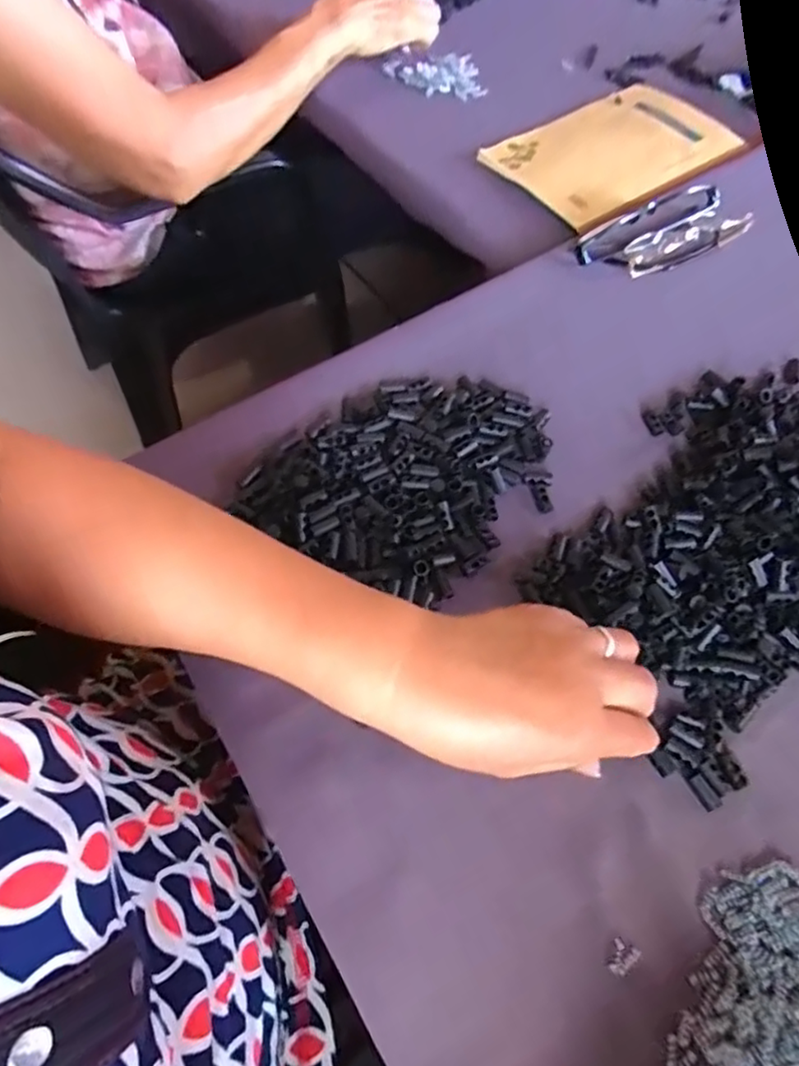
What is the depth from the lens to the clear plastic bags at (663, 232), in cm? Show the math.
Edges: (578, 263), (720, 196)
Real span across the view ~ 12.7 cm
Span in the image = sqrt((720 - 578)**2 + (263 - 196)**2) = 157 px
Focal length ~ 620 px
Depth = focal length * real span / span in the image = 620 * 12.7 / 157 = 50.2 cm
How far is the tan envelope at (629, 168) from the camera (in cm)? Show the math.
Edges: (478, 161), (747, 144)
Real span across the view ~ 25.3 cm
Span in the image = sqrt((747 - 478)**2 + (161 - 144)**2) = 270 px
Depth = focal length * real span / span in the image = 620 * 25.3 / 270 = 58.1 cm
